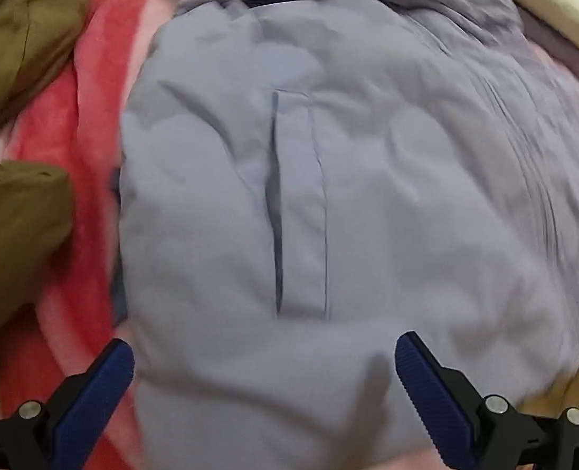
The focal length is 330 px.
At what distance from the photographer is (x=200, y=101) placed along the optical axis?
0.540 ft

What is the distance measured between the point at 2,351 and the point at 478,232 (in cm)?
29.3

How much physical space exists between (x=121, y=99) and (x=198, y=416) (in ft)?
0.741

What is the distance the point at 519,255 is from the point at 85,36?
1.356 feet

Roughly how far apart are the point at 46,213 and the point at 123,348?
9.6cm

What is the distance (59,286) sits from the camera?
156 mm

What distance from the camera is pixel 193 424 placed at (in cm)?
11.8

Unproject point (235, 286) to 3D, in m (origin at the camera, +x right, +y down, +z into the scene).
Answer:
(-0.023, 0.022, 0.135)

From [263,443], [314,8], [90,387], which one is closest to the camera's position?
[90,387]

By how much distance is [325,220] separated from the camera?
14.1cm

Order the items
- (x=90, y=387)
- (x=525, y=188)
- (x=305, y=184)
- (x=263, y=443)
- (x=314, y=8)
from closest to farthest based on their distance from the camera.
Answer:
(x=90, y=387), (x=263, y=443), (x=305, y=184), (x=525, y=188), (x=314, y=8)

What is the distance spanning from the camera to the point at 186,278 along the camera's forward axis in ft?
0.441

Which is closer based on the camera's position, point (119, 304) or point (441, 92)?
point (119, 304)

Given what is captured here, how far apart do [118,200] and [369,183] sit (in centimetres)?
14.1

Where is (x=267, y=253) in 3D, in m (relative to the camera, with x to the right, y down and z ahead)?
(-0.010, 0.008, 0.140)

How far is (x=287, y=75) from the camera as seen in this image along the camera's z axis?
0.173 metres

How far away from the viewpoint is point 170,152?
0.152 metres

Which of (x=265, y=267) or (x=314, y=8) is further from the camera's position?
(x=314, y=8)

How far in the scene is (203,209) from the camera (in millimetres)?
143

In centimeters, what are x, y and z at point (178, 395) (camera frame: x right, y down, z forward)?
(-4.7, 6.9, 12.2)

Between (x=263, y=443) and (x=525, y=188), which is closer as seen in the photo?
(x=263, y=443)

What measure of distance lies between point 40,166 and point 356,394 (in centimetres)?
19.8

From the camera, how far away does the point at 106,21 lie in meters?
0.254
